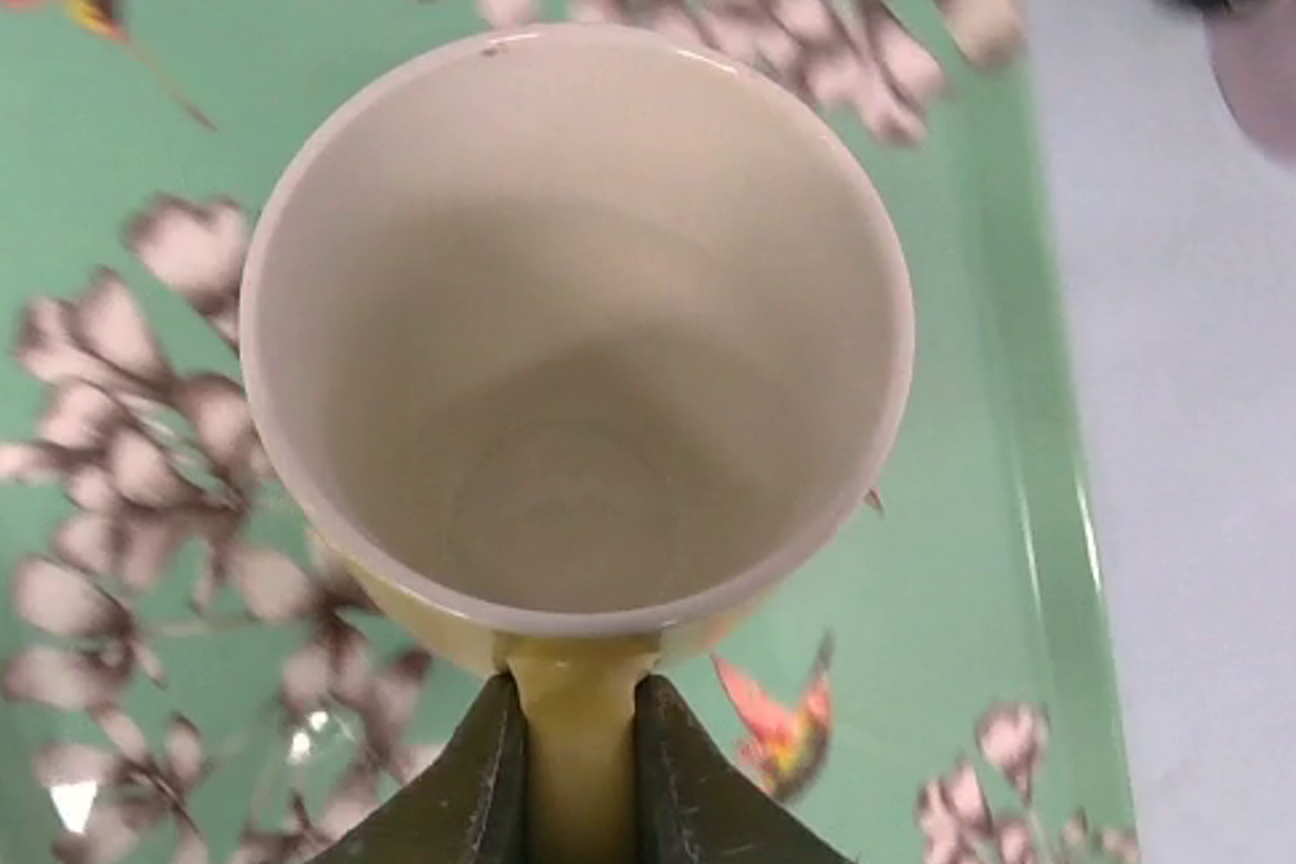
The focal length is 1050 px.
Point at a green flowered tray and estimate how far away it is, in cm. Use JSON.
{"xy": [22, 140], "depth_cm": 22.4}
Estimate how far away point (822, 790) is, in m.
0.308
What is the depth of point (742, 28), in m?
0.278
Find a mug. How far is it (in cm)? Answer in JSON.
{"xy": [577, 308], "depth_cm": 16.6}
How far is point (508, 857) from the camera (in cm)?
8.4
